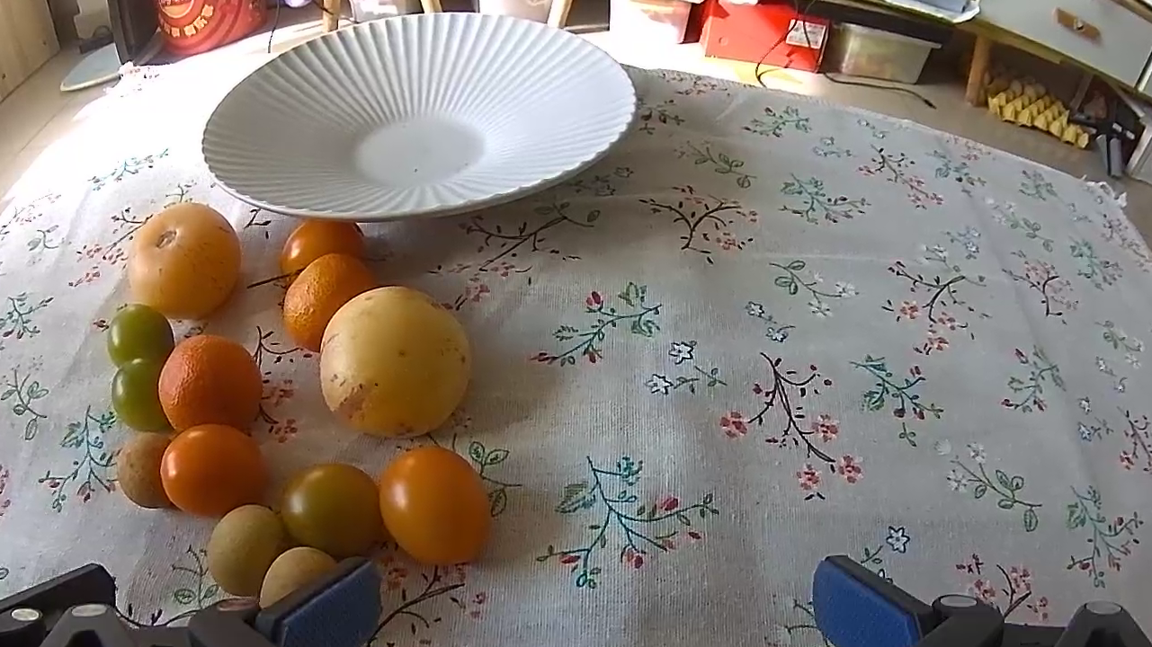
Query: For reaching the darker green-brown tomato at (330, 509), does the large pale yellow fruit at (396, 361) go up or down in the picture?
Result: down
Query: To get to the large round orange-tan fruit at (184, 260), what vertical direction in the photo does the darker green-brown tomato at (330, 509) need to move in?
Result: up
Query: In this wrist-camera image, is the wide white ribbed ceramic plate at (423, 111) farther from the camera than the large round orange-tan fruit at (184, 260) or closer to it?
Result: farther
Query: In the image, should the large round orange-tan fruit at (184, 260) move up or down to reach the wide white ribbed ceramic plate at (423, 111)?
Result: up
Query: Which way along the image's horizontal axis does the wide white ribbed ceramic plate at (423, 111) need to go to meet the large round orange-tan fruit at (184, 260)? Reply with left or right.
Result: left
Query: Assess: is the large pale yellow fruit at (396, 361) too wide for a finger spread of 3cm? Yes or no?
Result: Yes
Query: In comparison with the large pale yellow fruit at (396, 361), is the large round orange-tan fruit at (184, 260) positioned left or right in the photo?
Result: left
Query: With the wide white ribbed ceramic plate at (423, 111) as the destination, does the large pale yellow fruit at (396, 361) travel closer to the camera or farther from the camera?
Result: farther
